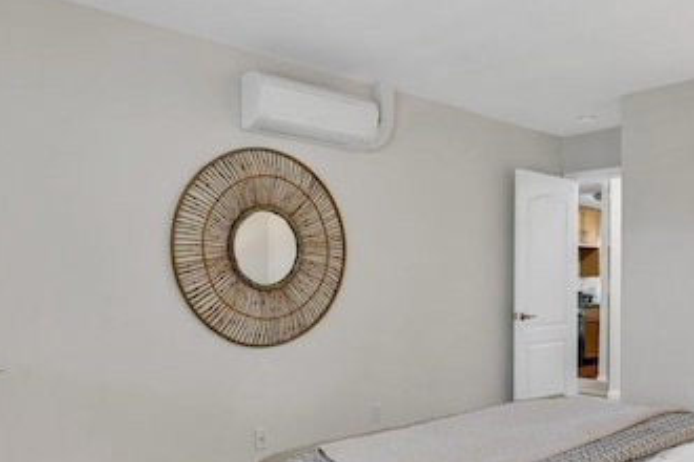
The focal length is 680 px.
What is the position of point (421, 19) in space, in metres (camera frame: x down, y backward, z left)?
(-0.99, -3.31, -0.36)

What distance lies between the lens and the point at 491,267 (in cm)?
498

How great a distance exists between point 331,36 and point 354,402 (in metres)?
2.11

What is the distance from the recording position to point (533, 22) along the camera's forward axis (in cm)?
330

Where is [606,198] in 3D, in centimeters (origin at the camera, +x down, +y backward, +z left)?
(-29, -611, -236)

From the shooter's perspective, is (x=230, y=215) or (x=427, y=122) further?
(x=427, y=122)

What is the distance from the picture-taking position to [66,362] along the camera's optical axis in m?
3.10

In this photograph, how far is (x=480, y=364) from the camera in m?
4.86

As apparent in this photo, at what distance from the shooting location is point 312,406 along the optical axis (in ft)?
12.9

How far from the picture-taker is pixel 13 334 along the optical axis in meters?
2.98

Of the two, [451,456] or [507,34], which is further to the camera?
[507,34]

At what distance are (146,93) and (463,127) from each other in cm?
231

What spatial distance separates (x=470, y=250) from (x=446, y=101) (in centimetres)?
105

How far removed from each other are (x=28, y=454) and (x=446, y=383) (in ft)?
8.77

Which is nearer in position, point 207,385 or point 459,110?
point 207,385

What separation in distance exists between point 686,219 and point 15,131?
3.59 metres

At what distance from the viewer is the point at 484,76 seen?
4.14m

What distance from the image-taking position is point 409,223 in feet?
14.8

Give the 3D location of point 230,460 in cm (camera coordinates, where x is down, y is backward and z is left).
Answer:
(124, -359, 62)

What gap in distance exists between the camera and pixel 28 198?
121 inches

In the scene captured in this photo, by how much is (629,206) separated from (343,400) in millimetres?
2177

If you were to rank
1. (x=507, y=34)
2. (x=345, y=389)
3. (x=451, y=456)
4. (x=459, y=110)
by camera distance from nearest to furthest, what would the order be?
(x=451, y=456) → (x=507, y=34) → (x=345, y=389) → (x=459, y=110)

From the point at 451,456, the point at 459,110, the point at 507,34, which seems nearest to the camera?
the point at 451,456
